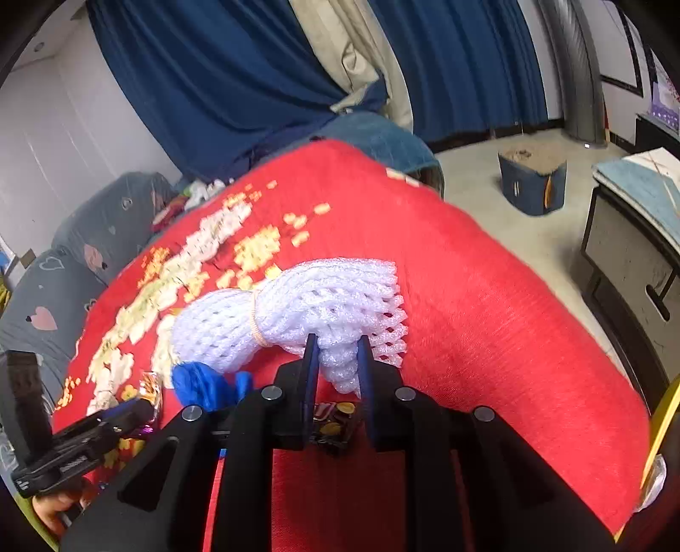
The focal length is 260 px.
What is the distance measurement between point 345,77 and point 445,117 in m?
0.706

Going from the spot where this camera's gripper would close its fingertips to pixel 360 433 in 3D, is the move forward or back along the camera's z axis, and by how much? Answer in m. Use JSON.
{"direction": "back", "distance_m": 0.018}

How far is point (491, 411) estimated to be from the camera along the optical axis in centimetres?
6.3

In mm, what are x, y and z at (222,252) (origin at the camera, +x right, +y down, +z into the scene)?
(-151, -34, 316)

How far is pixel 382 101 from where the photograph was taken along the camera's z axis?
1.140 meters

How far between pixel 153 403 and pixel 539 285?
12.10 inches

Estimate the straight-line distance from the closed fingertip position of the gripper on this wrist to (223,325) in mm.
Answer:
64

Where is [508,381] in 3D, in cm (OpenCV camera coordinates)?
(8.2, 4.9, 9.8)

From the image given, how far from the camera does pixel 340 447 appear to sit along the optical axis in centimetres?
10.7

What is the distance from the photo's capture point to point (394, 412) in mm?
71

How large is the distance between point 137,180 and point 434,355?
1980 mm

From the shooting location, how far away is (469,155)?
1410mm

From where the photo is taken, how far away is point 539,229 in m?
0.820

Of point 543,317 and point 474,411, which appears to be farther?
point 543,317

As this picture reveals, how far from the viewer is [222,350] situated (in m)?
0.127

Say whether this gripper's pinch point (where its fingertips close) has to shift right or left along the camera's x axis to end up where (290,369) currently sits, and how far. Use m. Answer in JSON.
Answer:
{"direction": "left", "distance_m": 0.019}

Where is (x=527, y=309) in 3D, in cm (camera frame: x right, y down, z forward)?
(10.5, 1.7, 11.6)

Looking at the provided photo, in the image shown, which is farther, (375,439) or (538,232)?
(538,232)

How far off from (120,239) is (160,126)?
2.353 feet

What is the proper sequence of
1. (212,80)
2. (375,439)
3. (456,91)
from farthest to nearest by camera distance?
(456,91) → (212,80) → (375,439)

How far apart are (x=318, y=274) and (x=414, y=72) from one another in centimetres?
167.4

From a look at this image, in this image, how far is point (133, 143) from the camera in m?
1.212

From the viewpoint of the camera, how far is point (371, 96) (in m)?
1.121

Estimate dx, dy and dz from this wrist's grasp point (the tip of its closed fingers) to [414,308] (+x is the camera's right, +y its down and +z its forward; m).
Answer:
(0.045, -0.019, 0.022)

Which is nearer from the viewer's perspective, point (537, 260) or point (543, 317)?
point (543, 317)

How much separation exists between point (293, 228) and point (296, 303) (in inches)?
6.37

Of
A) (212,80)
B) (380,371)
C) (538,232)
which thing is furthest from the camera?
(212,80)
